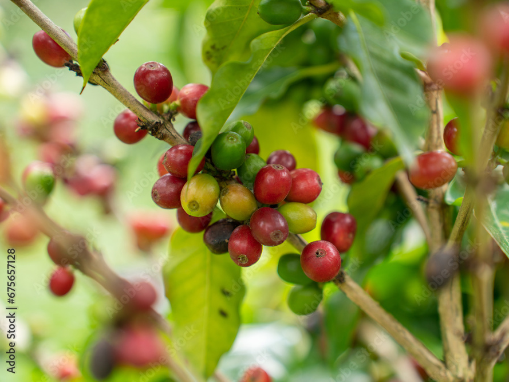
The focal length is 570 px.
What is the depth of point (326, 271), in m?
0.186
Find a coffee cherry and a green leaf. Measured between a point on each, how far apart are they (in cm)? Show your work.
Coffee cherry: pixel (463, 72), depth ~ 12.5 cm
Green leaf: pixel (233, 87), depth ~ 17.8 cm
Difference across the image ~ 5.5 cm
Depth difference = 17.8 - 12.5 = 5.3 cm
Straight-line distance = sqrt(difference across the image**2 + depth difference**2) = sqrt(5.5**2 + 5.3**2) = 7.6 cm
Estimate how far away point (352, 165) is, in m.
0.259
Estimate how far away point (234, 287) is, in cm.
23.4
